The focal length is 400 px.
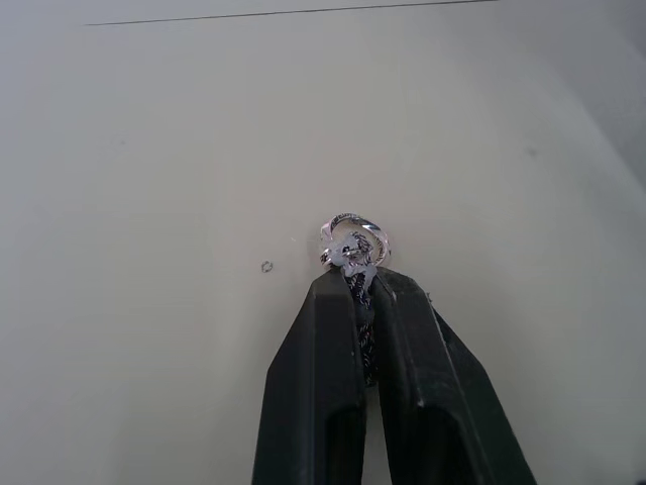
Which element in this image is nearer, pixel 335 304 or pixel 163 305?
pixel 335 304

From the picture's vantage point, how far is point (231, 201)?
4.93 inches

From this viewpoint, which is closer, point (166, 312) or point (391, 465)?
point (391, 465)

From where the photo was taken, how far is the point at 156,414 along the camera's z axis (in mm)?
91

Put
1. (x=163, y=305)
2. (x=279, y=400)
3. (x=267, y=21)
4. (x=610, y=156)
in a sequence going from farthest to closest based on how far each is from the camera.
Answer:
(x=267, y=21), (x=610, y=156), (x=163, y=305), (x=279, y=400)

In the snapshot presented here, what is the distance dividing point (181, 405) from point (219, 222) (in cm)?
5.2

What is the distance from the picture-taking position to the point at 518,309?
0.106 meters

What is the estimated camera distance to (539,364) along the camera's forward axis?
9.7cm

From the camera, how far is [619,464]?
0.086 metres

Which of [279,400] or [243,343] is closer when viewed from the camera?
[279,400]

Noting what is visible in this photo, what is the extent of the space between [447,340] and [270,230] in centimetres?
6.5

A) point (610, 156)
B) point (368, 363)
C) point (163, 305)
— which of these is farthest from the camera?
point (610, 156)

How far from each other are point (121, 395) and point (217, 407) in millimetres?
23

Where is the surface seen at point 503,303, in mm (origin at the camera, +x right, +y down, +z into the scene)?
(48, 17, 107)

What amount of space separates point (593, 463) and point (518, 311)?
1.43 inches

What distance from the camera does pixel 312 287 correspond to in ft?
0.271

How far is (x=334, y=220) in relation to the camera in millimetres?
116

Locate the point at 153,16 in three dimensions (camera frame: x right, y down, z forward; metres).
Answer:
(-0.081, -0.107, 0.188)

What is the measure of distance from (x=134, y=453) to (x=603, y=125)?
0.591ft

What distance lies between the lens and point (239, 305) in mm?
106

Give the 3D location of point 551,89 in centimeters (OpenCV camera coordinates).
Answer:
(9.2, -6.1, 15.8)

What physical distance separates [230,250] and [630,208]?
128mm

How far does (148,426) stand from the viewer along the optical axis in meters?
0.089
